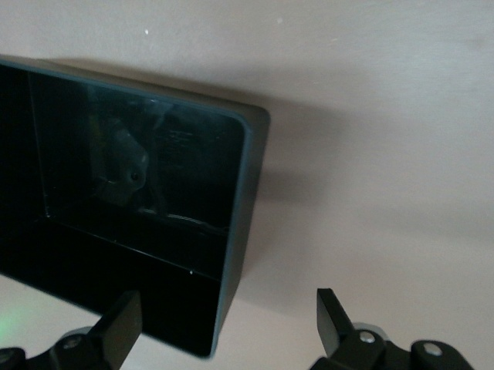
Q: how far are the fingertips from the box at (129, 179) (mm)?
254
